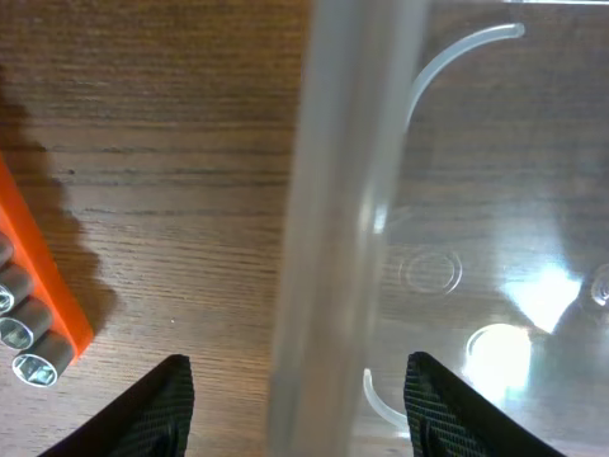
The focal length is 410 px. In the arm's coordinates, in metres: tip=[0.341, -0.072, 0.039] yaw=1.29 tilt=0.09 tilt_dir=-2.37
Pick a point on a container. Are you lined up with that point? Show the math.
Container: at (496, 235)
Where the gripper would land: (311, 270)
Gap right in the picture ≈ 0.059 m
Gap up in the picture ≈ 0.016 m
Picture right, in the arm's axes = (cos(yaw), sin(yaw)) = (cos(1.29), sin(1.29)) = (0.277, 0.961)
Picture up, in the arm's axes = (-sin(yaw), cos(yaw)) = (-0.961, 0.277)
Move = gap right * picture right + gap up * picture up = 0.059 * (0.277, 0.961) + 0.016 * (-0.961, 0.277) = (0.001, 0.061) m
Target = tip + move = (0.341, -0.072) + (0.001, 0.061) = (0.342, -0.011) m
Distance to move = sqrt(0.001^2 + 0.061^2) = 0.061 m
Lined up (within 0.02 m)? 0.061 >= 0.02, so no
